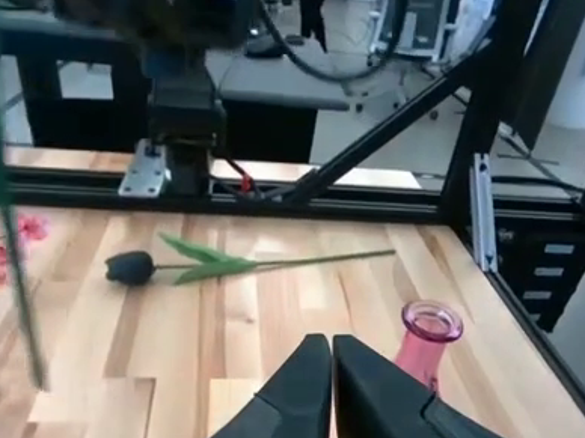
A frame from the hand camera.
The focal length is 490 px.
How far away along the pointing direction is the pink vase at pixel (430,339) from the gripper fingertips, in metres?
0.136
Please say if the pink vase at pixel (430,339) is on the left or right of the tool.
right
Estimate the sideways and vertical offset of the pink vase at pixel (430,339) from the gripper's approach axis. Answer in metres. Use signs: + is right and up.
0.066, -0.069
